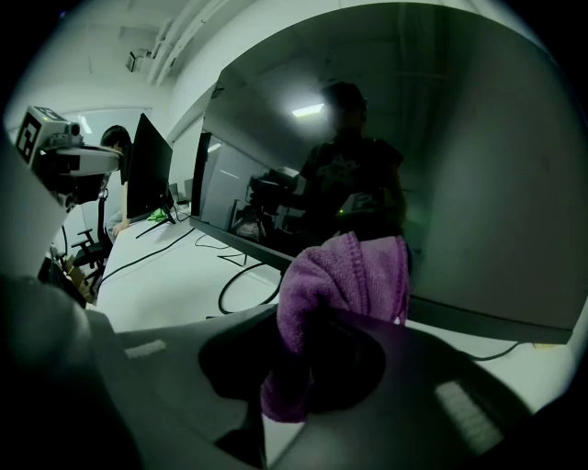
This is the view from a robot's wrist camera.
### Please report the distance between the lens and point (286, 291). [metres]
The camera is 0.092 m from point (286, 291).

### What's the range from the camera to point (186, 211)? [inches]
Roughly 37.9 in.

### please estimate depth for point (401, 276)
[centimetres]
Estimated at 7.7 cm.

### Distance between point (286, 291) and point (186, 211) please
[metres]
I'd say 1.237 m.

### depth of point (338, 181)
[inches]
I'd estimate 3.9 in.

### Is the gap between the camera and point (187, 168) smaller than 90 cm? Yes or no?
No.

